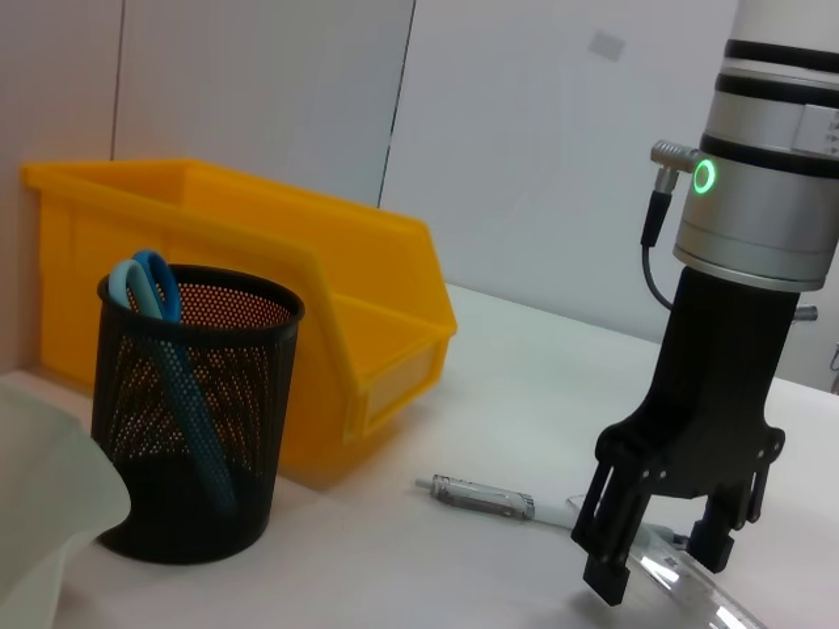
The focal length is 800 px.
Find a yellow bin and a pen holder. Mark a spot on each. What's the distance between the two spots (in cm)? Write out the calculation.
Yellow bin: at (362, 269), depth ≈ 50.7 cm
Pen holder: at (190, 393), depth ≈ 30.8 cm
Difference in the image plane ≈ 8.1 cm
Depth difference = 50.7 - 30.8 = 19.9 cm
Total distance = sqrt(difference in the image plane^2 + depth difference^2) = sqrt(8.1^2 + 19.9^2) = 21.5 cm
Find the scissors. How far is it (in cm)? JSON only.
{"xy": [138, 274], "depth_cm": 32.7}
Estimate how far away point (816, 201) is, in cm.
26.8
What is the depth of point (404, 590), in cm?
33.9
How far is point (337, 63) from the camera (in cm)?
70.5
